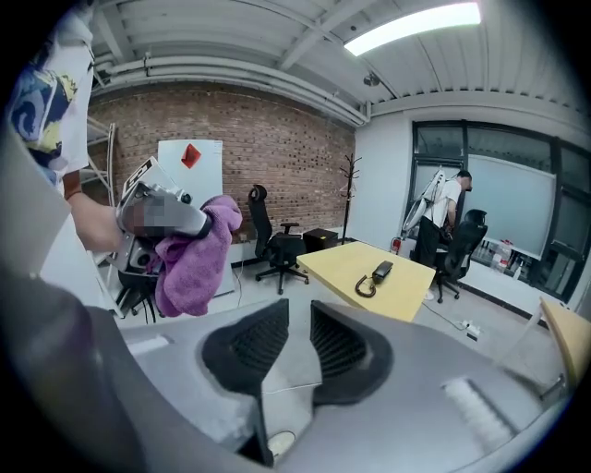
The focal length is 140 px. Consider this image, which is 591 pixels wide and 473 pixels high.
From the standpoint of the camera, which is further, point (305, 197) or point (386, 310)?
point (305, 197)

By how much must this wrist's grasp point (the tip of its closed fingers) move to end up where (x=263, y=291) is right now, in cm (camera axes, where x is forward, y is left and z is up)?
(134.1, 38.6, -61.6)

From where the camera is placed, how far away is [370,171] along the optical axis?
2.413 metres

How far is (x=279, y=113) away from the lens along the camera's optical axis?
161.2cm

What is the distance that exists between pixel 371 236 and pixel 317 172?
65.93 inches

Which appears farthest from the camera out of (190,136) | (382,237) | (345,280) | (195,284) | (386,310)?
(382,237)

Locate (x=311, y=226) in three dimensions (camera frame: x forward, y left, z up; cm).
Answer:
(254.2, -23.7, 9.0)

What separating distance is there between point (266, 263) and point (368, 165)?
2.615m

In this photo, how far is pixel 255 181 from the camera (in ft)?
5.741

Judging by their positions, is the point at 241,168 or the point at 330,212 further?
the point at 330,212

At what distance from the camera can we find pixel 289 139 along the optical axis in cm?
182.8

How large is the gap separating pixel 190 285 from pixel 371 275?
0.688m

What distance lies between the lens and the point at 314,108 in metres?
1.862

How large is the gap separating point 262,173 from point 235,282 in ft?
4.798

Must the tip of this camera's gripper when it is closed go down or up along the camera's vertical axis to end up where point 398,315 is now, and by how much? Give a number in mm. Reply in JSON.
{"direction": "down", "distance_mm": 229}

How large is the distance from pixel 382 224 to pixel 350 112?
2129 millimetres

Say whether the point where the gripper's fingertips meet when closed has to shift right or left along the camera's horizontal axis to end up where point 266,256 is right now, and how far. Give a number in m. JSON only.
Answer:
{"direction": "left", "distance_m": 0.319}

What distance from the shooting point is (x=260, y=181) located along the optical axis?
70.70 inches

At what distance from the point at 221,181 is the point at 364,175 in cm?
258.8

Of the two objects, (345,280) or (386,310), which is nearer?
(386,310)

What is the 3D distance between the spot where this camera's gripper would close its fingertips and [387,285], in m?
0.601

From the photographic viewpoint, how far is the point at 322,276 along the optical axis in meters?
0.592

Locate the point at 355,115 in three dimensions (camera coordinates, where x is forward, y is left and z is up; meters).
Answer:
(1.896, -0.981, 2.039)

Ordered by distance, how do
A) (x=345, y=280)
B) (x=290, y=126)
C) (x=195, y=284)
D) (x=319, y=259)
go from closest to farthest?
(x=195, y=284), (x=345, y=280), (x=319, y=259), (x=290, y=126)

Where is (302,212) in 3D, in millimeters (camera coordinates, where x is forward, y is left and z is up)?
(2341, -61, 320)

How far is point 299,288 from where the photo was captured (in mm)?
1534

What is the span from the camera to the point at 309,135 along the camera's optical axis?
77.98 inches
